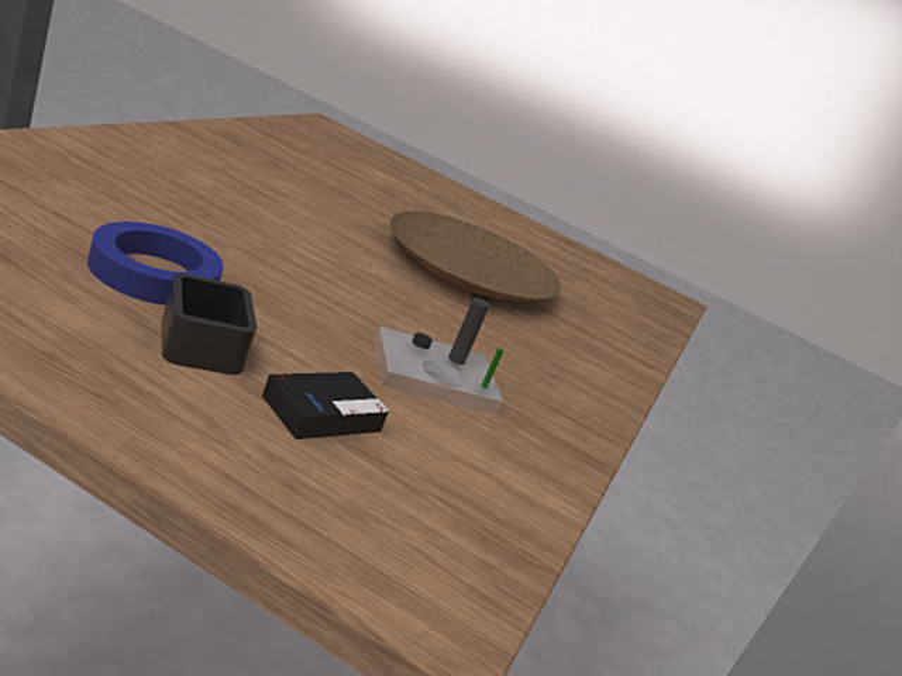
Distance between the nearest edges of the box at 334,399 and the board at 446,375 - 0.045m
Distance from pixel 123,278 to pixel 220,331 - 0.124m
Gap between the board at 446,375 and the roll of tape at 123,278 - 0.150m
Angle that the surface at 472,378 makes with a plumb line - 90°
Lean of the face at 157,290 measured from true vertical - 0°
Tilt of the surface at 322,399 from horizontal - 0°
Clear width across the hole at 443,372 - 0.040m
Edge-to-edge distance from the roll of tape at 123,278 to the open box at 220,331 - 0.016m
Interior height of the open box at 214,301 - 0.033m
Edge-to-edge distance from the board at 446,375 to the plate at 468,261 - 0.152m
